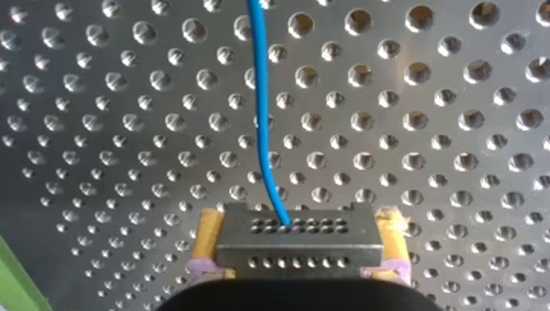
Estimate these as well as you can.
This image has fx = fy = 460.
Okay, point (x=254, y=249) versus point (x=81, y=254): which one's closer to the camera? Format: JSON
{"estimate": "point (x=254, y=249)"}

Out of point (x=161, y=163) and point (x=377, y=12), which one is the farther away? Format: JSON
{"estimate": "point (x=161, y=163)"}

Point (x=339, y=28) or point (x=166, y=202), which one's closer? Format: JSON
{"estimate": "point (x=339, y=28)"}

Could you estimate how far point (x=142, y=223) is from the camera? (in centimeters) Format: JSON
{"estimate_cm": 24.5}

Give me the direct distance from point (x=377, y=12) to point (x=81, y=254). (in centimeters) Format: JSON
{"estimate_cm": 21.9}

